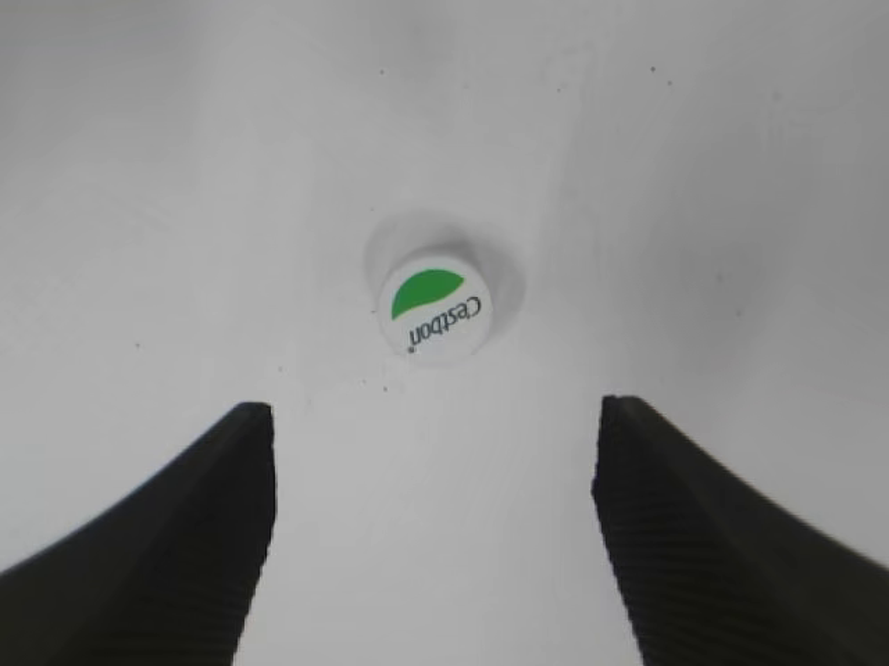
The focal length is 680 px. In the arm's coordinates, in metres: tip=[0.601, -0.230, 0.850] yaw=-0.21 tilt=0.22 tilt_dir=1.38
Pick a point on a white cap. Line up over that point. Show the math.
White cap: at (436, 308)
Spot straight below the gripper: (437, 362)
Gap right in the picture ≈ 0.000 m
Gap up in the picture ≈ 0.014 m
Picture right, in the arm's axes = (cos(yaw), sin(yaw)) = (cos(-0.21), sin(-0.21)) = (0.978, -0.208)
Picture up, in the arm's axes = (-sin(yaw), cos(yaw)) = (0.208, 0.978)
Move = gap right · picture right + gap up · picture up = 0.000 · (0.978, -0.208) + 0.014 · (0.208, 0.978) = (0.003, 0.014) m
Goal = tip + move = (0.601, -0.230) + (0.003, 0.014) = (0.604, -0.216) m
Length of the move = √(0.003² + 0.014²) = 0.014 m
Lined up before moving (within 0.02 m)? 0.014 < 0.02, so yes
